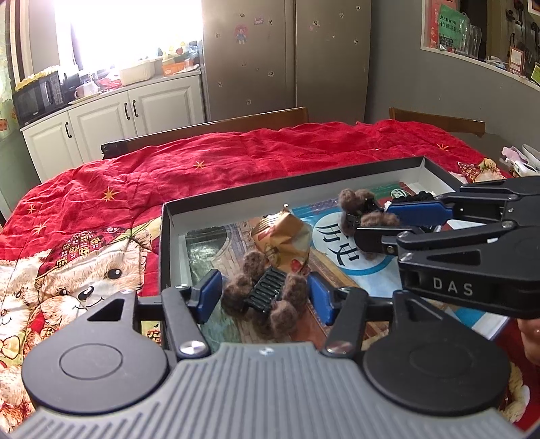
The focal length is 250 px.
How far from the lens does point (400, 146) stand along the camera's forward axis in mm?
385

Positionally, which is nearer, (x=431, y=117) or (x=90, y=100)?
(x=431, y=117)

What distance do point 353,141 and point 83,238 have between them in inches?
16.49

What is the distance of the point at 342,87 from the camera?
1.220 metres

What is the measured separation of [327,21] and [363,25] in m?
0.235

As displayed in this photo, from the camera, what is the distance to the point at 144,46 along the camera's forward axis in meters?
1.370

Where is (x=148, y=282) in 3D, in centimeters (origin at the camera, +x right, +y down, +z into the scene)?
(-10.0, 5.7, 19.0)

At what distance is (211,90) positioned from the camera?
1.071m

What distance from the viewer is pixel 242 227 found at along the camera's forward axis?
9.09 inches

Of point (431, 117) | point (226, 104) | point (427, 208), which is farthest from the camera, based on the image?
point (226, 104)

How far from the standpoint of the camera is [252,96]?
1.140 m

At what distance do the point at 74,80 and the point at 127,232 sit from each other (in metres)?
1.789

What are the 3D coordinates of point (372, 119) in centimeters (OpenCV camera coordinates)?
(65.3, -59.8, 139.4)

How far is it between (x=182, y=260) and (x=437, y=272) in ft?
0.597

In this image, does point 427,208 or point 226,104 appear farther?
point 226,104

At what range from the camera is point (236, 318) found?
0.161 metres

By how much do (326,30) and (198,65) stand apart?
0.813 m

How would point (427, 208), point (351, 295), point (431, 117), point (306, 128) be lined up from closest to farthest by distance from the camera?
1. point (351, 295)
2. point (427, 208)
3. point (306, 128)
4. point (431, 117)

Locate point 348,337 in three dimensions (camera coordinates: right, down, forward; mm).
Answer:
(24, 36, 65)

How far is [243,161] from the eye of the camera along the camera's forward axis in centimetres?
33.4

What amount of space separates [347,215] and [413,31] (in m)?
1.303

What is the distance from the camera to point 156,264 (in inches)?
8.08

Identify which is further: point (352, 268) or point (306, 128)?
point (306, 128)
